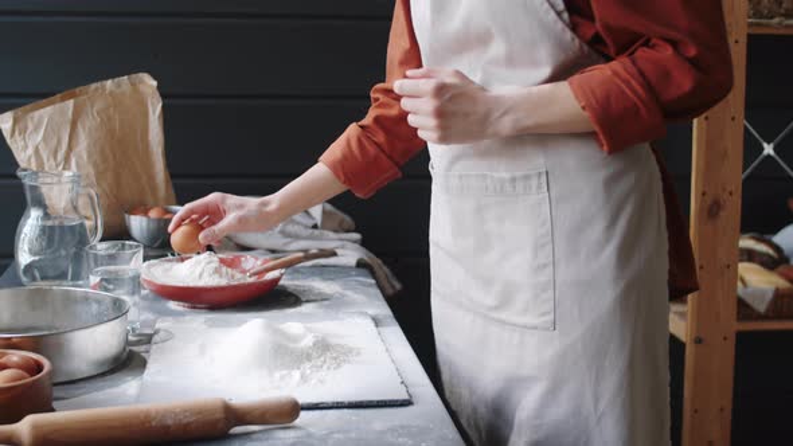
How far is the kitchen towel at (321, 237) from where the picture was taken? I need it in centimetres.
276.1 centimetres
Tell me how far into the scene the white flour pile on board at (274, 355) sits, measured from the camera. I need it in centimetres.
173.9 centimetres
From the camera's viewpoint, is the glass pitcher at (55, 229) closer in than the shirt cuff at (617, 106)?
no
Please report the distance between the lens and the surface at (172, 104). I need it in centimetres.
303.2 centimetres
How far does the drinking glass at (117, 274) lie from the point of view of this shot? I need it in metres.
1.919 metres
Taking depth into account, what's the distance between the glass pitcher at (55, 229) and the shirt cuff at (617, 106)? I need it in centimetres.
88.1 centimetres
